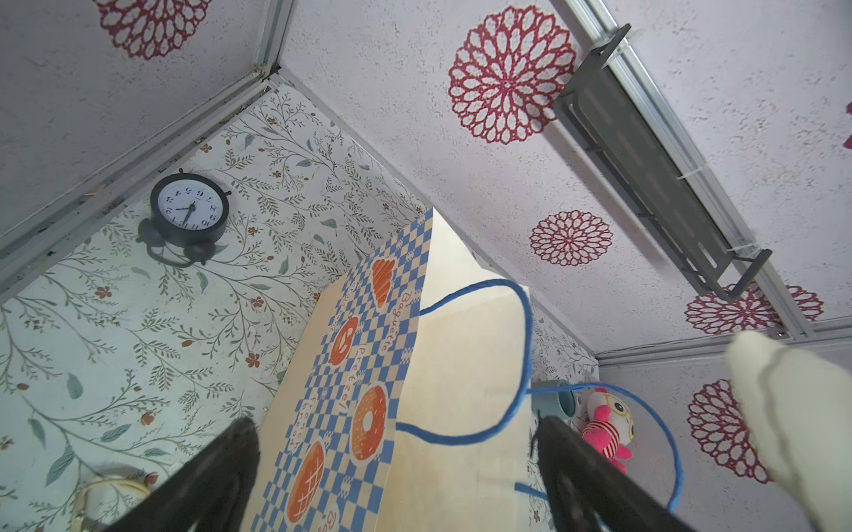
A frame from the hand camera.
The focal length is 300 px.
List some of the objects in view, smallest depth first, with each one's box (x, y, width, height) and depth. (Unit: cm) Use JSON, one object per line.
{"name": "black alarm clock", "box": [137, 170, 94, 97], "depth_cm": 39.3}
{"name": "pink plush toy", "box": [582, 387, 52, 86], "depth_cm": 70.2}
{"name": "white plush object", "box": [587, 387, 48, 59], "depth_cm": 72.2}

